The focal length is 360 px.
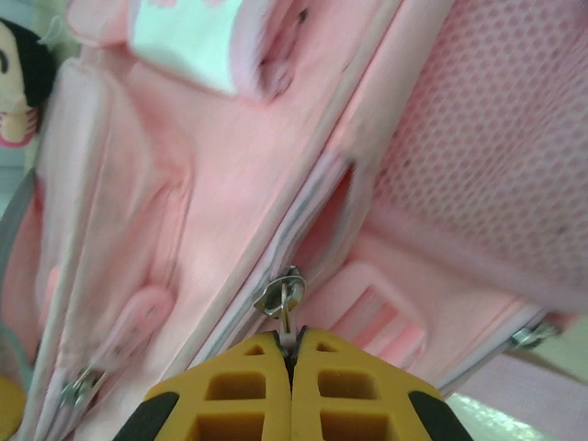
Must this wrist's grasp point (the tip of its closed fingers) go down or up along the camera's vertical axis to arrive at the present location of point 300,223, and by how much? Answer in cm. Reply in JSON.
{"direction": "up", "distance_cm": 3.3}

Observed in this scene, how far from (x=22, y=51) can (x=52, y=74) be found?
0.041 meters

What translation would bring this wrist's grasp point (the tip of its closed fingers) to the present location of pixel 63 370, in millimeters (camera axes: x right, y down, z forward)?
(-71, 13, 17)

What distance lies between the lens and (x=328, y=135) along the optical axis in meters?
0.082

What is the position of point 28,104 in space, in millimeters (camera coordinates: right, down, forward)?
(-350, -151, 476)

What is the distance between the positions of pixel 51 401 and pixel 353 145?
0.123 m

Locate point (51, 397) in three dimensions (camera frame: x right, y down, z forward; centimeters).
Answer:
(-7.7, 5.7, 11.4)

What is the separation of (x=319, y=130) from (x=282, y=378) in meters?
0.052

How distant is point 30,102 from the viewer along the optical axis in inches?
18.77

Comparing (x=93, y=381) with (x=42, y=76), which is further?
(x=42, y=76)

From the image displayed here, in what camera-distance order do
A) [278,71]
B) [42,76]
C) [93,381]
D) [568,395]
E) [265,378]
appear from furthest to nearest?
[42,76]
[568,395]
[93,381]
[278,71]
[265,378]

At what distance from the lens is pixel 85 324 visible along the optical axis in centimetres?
11.0

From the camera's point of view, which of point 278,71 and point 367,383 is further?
point 278,71

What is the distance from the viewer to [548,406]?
153 mm

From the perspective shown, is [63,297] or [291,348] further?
[63,297]

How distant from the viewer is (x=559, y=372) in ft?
0.490

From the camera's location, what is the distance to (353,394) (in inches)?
2.86

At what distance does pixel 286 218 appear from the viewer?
0.272ft

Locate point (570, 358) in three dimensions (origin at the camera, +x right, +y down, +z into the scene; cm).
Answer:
(11.4, 5.7, 14.7)

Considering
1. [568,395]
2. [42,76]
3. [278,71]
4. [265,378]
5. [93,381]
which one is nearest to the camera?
[265,378]

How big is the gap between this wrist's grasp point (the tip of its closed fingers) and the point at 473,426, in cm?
13.3

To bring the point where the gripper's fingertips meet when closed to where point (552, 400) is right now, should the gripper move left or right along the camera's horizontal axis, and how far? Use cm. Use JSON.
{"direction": "right", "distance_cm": 10.9}

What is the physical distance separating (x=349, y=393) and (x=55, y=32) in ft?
2.000

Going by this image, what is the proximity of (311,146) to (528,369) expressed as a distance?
14.8 cm

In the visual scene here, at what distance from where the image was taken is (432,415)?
0.185ft

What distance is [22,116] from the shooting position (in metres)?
0.505
